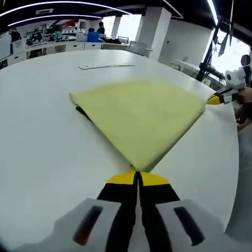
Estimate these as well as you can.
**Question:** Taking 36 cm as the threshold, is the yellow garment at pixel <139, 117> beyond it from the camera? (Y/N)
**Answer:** N

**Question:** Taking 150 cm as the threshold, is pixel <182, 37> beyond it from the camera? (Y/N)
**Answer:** Y

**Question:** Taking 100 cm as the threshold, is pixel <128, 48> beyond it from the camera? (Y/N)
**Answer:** Y

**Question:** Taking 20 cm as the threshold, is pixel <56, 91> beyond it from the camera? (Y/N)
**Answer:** Y

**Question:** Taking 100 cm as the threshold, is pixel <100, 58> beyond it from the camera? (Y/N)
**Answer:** N

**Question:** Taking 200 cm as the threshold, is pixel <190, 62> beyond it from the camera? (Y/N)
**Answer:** Y

